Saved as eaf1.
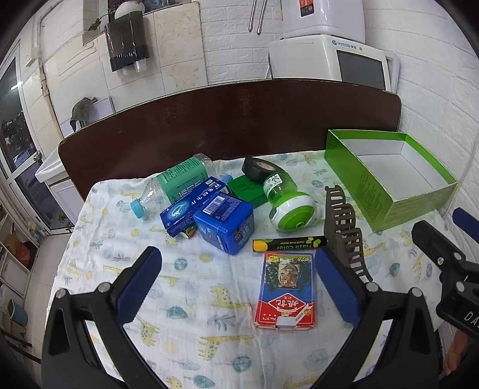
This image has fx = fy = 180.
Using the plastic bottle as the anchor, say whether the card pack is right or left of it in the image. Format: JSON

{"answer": "right"}

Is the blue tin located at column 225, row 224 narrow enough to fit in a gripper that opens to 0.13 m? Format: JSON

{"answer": true}

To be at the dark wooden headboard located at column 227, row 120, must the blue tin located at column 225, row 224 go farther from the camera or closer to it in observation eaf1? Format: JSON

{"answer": "farther"}

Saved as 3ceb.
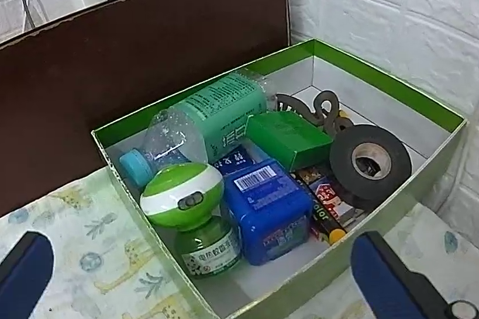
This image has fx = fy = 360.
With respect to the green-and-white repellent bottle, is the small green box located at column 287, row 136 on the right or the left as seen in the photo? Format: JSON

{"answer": "right"}

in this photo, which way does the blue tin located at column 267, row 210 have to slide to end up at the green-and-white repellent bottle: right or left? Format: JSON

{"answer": "left"}

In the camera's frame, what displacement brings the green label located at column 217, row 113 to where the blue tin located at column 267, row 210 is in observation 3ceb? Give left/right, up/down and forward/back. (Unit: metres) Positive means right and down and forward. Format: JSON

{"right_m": 0.03, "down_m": 0.07, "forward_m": -0.06}

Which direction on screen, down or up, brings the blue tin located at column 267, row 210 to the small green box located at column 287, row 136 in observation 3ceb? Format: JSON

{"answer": "up"}

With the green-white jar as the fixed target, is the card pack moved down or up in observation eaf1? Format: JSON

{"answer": "up"}

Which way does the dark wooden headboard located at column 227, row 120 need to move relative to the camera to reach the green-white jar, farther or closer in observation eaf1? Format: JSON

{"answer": "closer"}

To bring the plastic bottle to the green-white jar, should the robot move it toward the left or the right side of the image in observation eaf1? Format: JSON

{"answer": "right"}

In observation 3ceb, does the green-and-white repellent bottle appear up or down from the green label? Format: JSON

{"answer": "down"}

